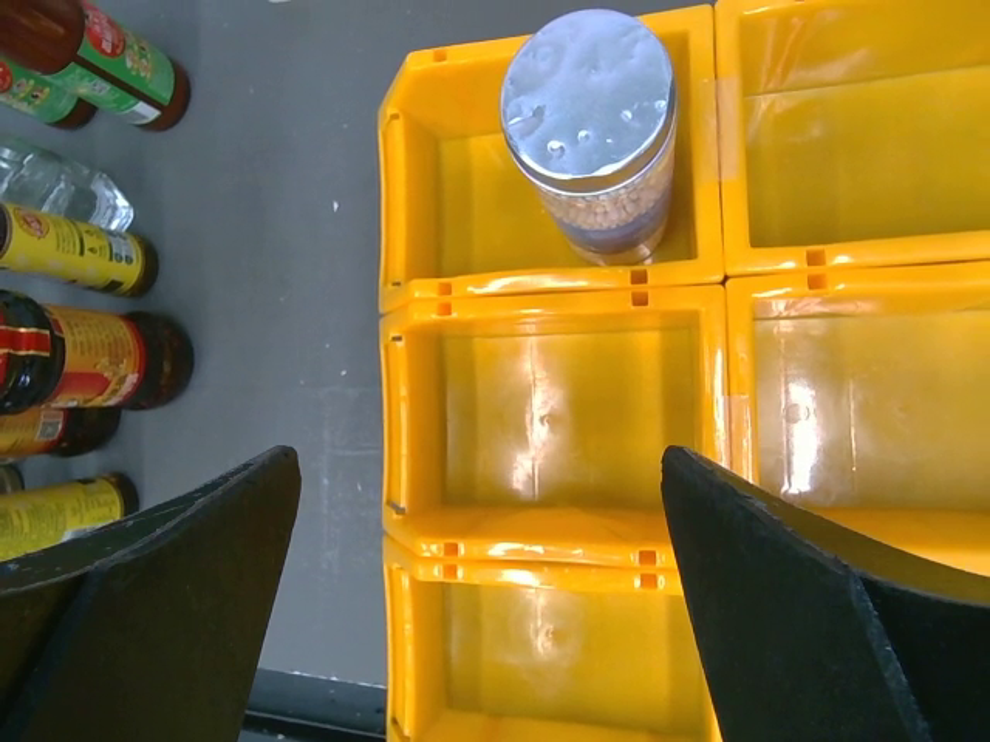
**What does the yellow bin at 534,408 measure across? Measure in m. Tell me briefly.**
The yellow bin at 534,408 is roughly 0.117 meters across.

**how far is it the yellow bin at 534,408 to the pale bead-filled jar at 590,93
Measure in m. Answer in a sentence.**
The direct distance between the yellow bin at 534,408 and the pale bead-filled jar at 590,93 works out to 0.189 meters.

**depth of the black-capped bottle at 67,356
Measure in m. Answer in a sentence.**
The black-capped bottle at 67,356 lies at roughly 0.319 meters from the camera.

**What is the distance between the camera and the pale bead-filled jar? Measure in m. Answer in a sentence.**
The pale bead-filled jar appears at a camera distance of 0.194 meters.

